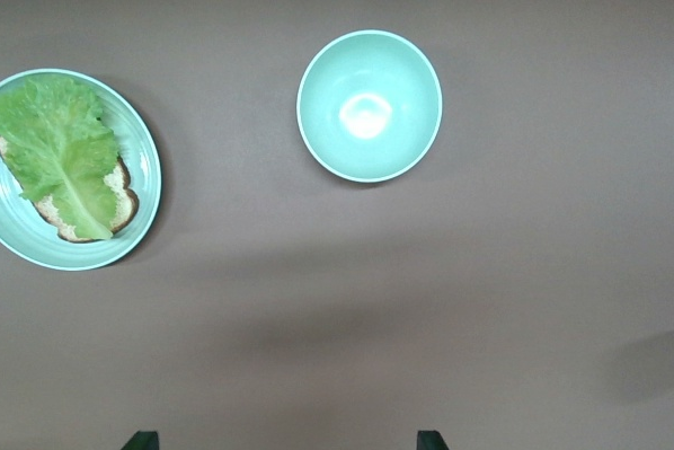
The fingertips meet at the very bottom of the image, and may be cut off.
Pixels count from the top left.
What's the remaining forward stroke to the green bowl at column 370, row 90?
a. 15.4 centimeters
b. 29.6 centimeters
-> b.
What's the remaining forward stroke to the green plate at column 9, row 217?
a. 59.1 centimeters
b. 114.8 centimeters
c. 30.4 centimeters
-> c.
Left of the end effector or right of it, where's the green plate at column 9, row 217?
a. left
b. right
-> a.
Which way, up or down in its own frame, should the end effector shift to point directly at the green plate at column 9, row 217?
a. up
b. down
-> a.
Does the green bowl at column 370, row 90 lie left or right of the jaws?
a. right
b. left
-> a.
